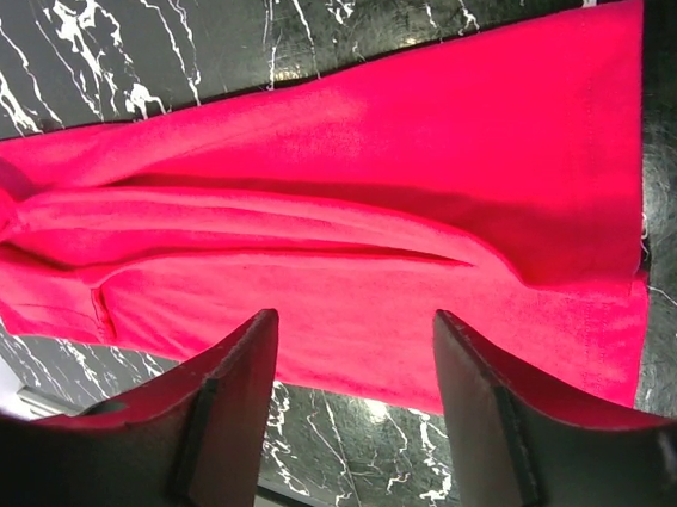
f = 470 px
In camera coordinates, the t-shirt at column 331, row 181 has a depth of 9 in.
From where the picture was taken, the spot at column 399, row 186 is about 8 in away.
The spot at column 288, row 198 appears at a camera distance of 9 in.
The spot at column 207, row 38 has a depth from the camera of 9 in.
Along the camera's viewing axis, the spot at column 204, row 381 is 4 in out.
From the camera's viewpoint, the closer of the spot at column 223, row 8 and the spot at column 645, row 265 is the spot at column 645, row 265.
